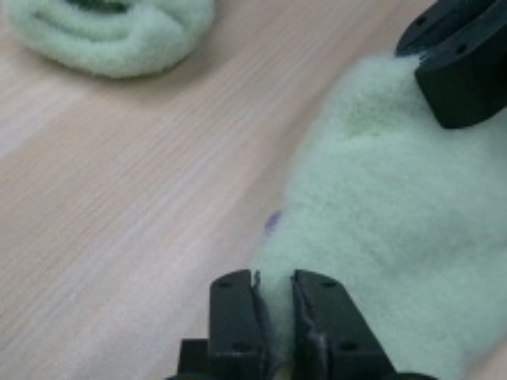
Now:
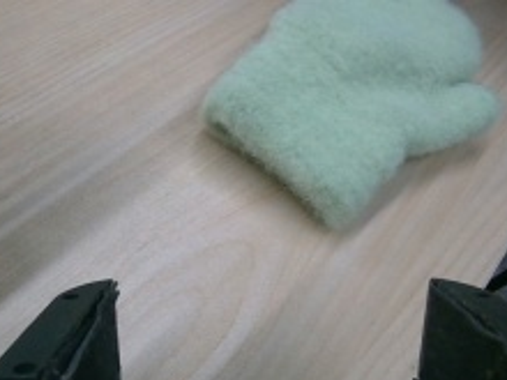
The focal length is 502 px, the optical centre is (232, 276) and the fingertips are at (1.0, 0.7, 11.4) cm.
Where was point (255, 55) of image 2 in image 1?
[274, 251]
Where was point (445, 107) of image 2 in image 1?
[503, 281]
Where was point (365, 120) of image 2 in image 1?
[414, 334]
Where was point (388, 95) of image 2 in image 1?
[438, 282]
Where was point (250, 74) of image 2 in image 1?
[274, 285]
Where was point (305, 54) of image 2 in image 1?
[340, 243]
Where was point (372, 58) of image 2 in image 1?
[422, 243]
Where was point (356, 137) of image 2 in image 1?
[403, 363]
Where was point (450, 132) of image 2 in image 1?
out of view
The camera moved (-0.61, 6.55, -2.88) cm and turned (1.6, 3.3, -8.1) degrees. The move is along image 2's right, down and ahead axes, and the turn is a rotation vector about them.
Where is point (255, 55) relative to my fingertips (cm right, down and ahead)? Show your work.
Same point in image 1: (274, 251)
Lens distortion: small
With the camera's turn undone = (274, 251) rotated by (-1.6, -3.3, 8.1) degrees = (247, 269)
Disparity in y = 269 - 55 = 214 px
Pixels from centre = 269 - 276 = -7 px
Depth = (focal length * move down - pixels from centre * move ahead) / disparity = (502 * 6.55 - (-7) * (-2.88)) / 214 = (3288.1 - 20.16) / 214 = 3267.94 / 214 = 15.3 cm
Right of the camera = (x - centre x) * depth / focal length = (255 - 232) * 15.3 / 502 = 0.7 cm
Down from the camera = (y - centre y) * depth / focal length = (55 - 276) * 15.3 / 502 = -6.7 cm
From the fingertips = (right, down, depth) - fingertips = (0.7, -6.7, 15.3) - (1.0, 0.7, 11.4) = (-0.3, -7.4, 3.9) cm
Between the fingers? no
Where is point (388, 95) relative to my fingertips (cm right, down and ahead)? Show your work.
Same point in image 1: (438, 282)
Lens distortion: small
With the camera's turn undone = (438, 282) rotated by (-1.6, -3.3, 8.1) degrees = (402, 322)
Disparity in y = 322 - 95 = 227 px
Pixels from centre = 322 - 276 = 46 px
Depth = (focal length * move down - pixels from centre * move ahead) / disparity = (502 * 6.55 - 46 * (-2.88)) / 227 = (3288.1 - (-132.48)) / 227 = 3420.58 / 227 = 15.1 cm
Right of the camera = (x - centre x) * depth / focal length = (388 - 232) * 15.1 / 502 = 4.7 cm
Down from the camera = (y - centre y) * depth / focal length = (95 - 276) * 15.1 / 502 = -5.4 cm
From the fingertips = (right, down, depth) - fingertips = (4.7, -5.4, 15.1) - (1.0, 0.7, 11.4) = (3.7, -6.1, 3.7) cm
Between the fingers? no
